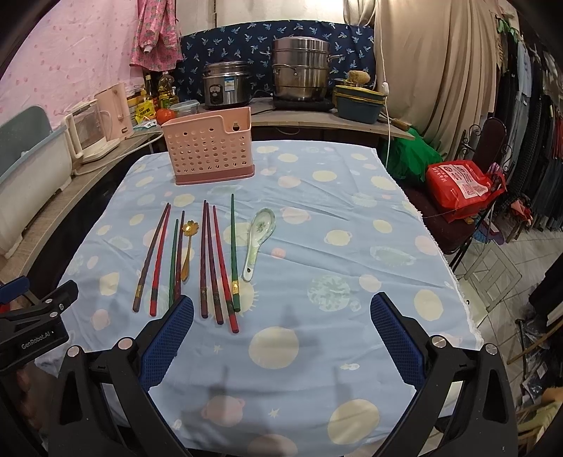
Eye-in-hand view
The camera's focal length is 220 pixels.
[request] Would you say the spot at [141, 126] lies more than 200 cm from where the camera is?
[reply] nope
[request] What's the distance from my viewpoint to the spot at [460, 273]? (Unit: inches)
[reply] 41.1 in.
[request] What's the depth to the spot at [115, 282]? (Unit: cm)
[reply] 25.4 cm from the camera.
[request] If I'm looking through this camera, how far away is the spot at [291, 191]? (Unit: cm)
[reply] Roughly 41.4 cm.
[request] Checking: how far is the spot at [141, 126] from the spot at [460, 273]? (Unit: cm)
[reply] The distance is about 193.0 cm.
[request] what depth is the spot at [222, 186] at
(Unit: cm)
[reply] The spot at [222, 186] sits about 43.0 cm away.
